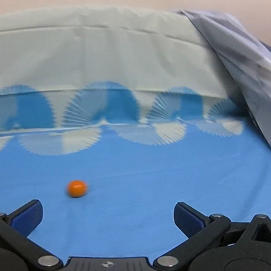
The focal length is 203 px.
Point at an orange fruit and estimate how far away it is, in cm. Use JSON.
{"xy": [77, 188], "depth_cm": 39.7}
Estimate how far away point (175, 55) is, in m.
0.658
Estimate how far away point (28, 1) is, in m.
0.569
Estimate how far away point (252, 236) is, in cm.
6.4
